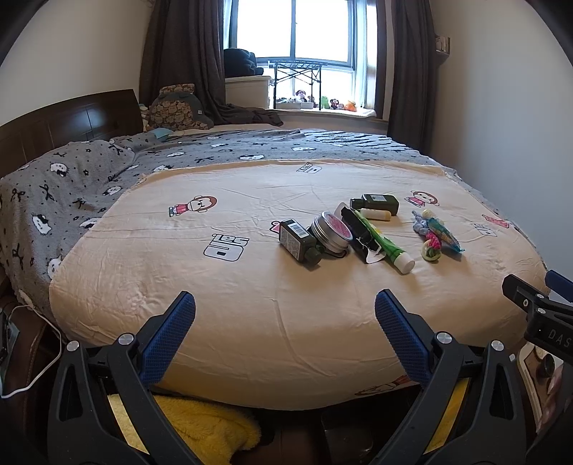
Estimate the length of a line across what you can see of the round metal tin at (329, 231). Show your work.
Actual span ≈ 7.1 cm
Endpoints: (317, 216), (347, 251)
Apparent span = √((347 - 317)² + (251 - 216)²) = 46 px
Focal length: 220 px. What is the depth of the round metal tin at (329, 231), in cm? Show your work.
Distance from the camera = focal length × actual span / apparent span = 220 × 7.1 / 46 = 34.0 cm
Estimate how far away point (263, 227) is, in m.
0.399
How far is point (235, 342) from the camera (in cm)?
22.8
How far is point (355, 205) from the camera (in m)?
0.445
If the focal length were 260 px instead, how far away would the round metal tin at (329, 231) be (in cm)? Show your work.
Distance from the camera = focal length × actual span / apparent span = 260 × 7.1 / 46 = 40.1 cm
